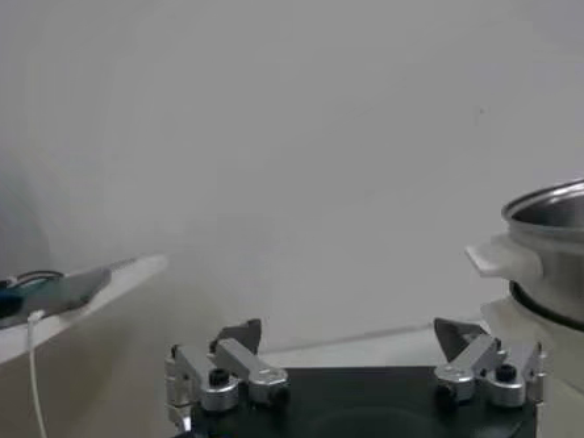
How far off is pixel 215,308 from whoever took this picture?
Answer:
Estimated at 76.9 cm.
Given 40 cm, is pixel 253,221 nearer the camera than that?
Answer:
Nope.
Taking depth into account, what's the distance between pixel 215,308 and pixel 537,61?
Answer:
Approximately 64.5 cm.
camera to pixel 329,279 distance pls
Answer:
That's 72.0 cm.
